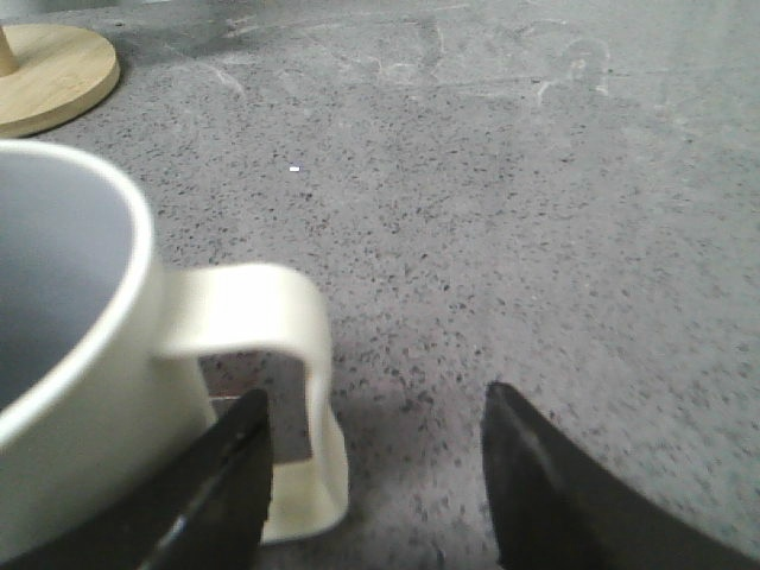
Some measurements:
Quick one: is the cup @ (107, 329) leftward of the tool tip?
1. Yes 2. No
1. Yes
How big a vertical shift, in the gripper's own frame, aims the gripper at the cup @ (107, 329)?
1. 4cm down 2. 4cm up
2. 4cm up
